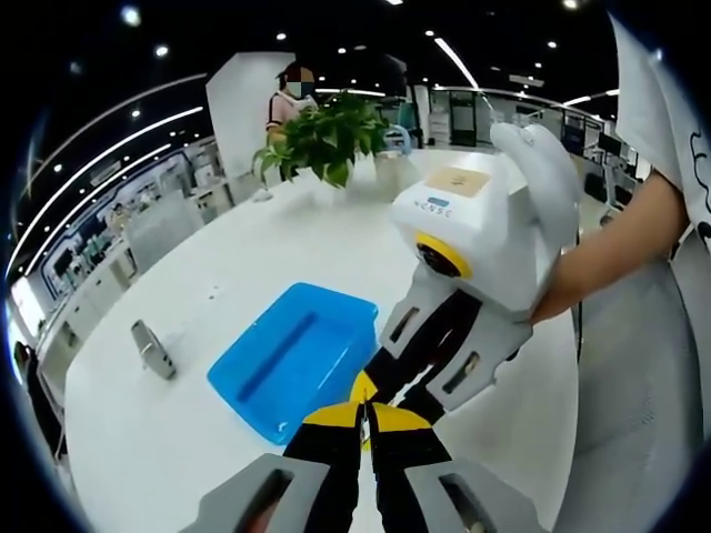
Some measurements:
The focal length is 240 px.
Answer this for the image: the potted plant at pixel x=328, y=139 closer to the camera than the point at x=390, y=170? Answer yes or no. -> yes
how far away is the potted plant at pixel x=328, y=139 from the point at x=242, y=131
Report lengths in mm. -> 3139 millimetres
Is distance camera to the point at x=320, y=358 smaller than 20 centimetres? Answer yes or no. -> no
